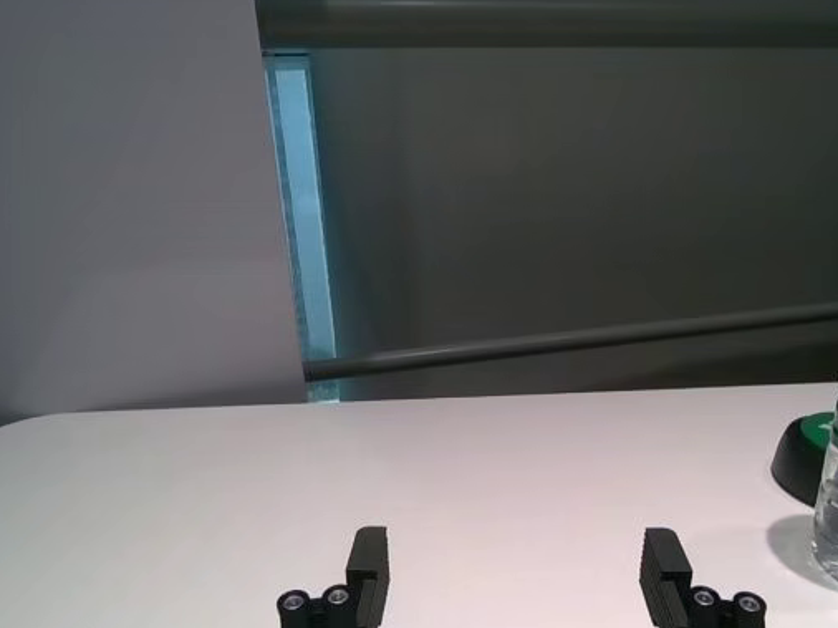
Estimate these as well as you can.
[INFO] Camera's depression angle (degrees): 16°
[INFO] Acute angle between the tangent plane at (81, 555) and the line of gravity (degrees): 90°
